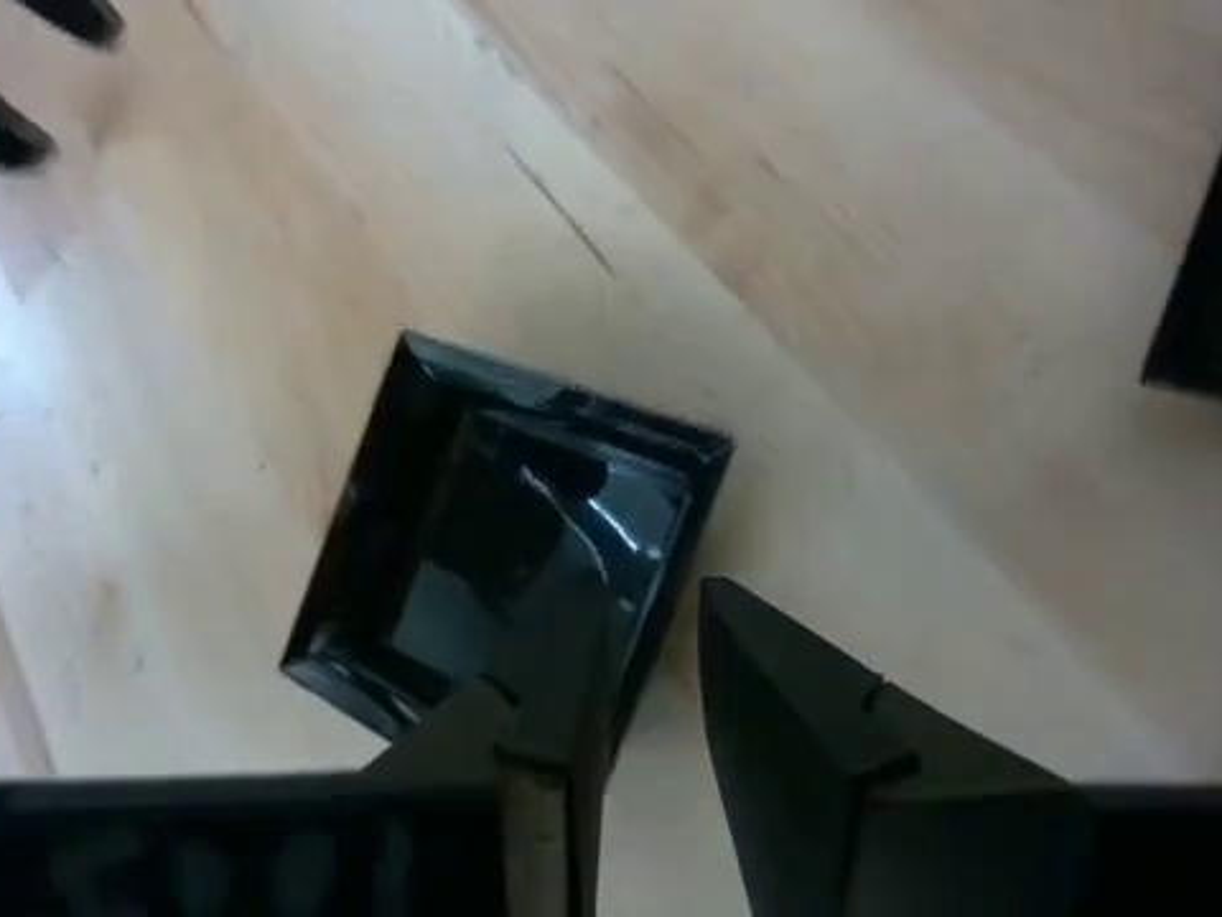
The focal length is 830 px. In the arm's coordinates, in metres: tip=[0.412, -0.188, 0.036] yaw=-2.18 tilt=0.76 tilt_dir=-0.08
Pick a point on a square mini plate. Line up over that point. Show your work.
Square mini plate: at (500, 546)
Where the gripper would land: (716, 626)
Offset right in the picture ≈ -0.036 m
Offset up in the picture ≈ 0.014 m
Picture right, in the arm's axes = (cos(yaw), sin(yaw)) = (cos(-2.18), sin(-2.18)) = (-0.572, -0.820)
Picture up, in the arm's axes = (-sin(yaw), cos(yaw)) = (0.820, -0.572)
Move = offset right * picture right + offset up * picture up = -0.036 * (-0.572, -0.820) + 0.014 * (0.820, -0.572) = (0.032, 0.022) m
New position = tip + move = (0.412, -0.188) + (0.032, 0.022) = (0.444, -0.166) m
Length of the move = sqrt(0.032^2 + 0.022^2) = 0.039 m
Lined up before the move (within 0.02 m)? 0.039 >= 0.02, so no
